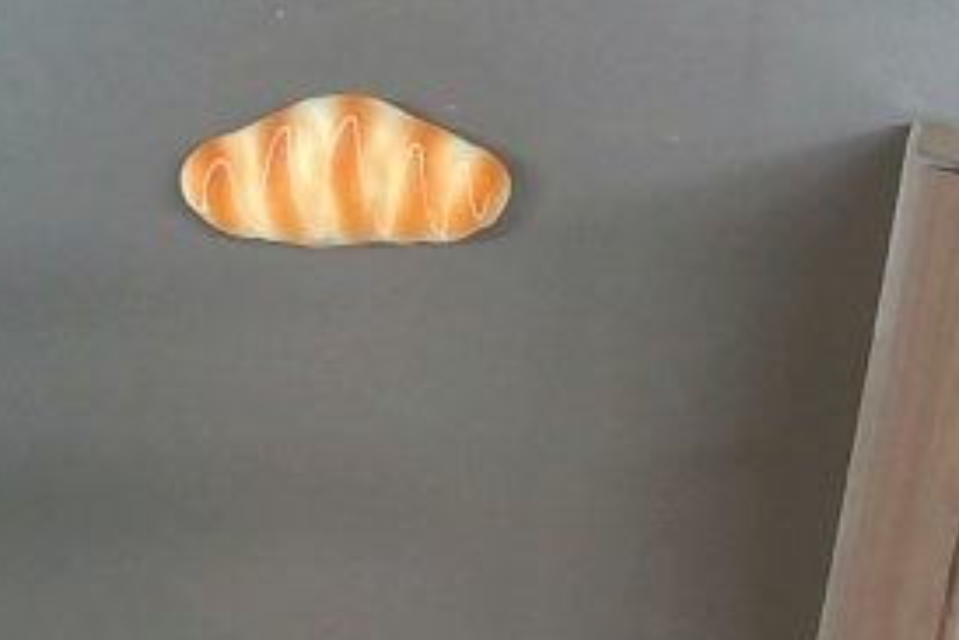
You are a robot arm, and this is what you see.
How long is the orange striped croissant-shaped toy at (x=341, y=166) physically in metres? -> 0.133 metres
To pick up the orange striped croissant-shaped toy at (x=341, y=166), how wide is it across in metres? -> 0.061 metres
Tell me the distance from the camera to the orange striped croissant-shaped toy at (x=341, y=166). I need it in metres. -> 0.556 metres
